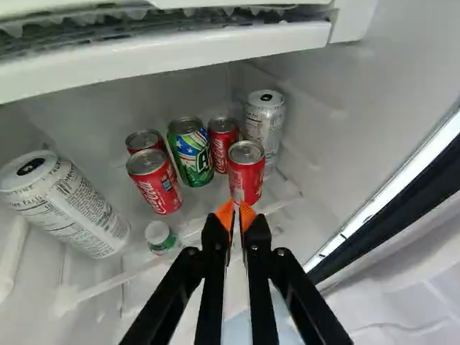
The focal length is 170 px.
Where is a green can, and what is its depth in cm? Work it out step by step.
Pixel: (192, 157)
Edges: (183, 118), (200, 186)
Apparent span = sqrt((200 - 183)^2 + (186 - 118)^2) = 70 px
True span: about 12.1 cm
Depth = focal length * true span / apparent span = 170 * 12.1 / 70 = 29.4 cm
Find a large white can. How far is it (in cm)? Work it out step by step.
Pixel: (69, 204)
Edges: (45, 230), (84, 177)
Apparent span = sqrt((84 - 45)^2 + (230 - 177)^2) = 66 px
True span: about 6.5 cm
Depth = focal length * true span / apparent span = 170 * 6.5 / 66 = 16.7 cm
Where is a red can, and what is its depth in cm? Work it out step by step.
Pixel: (246, 176)
Edges: (228, 172), (263, 172)
Apparent span = 263 - 228 = 35 px
True span: about 5.3 cm
Depth = focal length * true span / apparent span = 170 * 5.3 / 35 = 25.7 cm
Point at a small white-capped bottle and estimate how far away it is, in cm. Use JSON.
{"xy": [159, 237], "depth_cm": 30.6}
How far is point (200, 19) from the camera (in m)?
0.10
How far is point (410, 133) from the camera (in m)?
0.15
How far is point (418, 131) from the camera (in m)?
0.14
